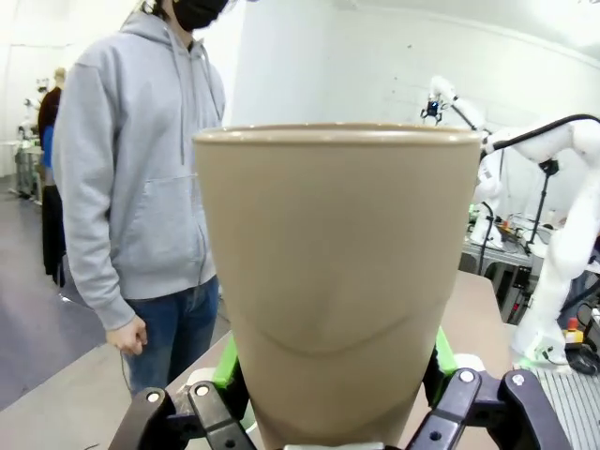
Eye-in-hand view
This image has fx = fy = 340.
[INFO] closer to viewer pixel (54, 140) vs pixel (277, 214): pixel (277, 214)
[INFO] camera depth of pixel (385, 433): 10.1 cm
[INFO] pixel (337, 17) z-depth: 326.9 cm
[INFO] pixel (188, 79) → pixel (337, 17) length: 339.4 cm
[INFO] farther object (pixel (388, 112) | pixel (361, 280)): pixel (388, 112)
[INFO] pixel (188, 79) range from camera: 66.1 cm
